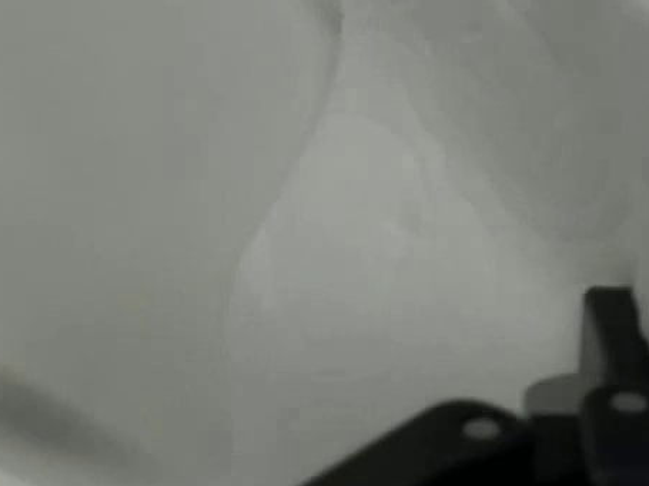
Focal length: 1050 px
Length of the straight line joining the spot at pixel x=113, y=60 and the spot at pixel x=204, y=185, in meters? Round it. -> About 0.04 meters apart.
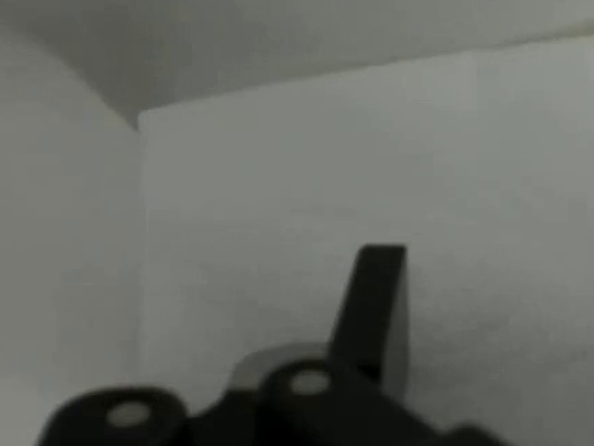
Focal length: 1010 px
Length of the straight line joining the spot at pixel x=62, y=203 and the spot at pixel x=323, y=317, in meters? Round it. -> About 0.10 meters apart.
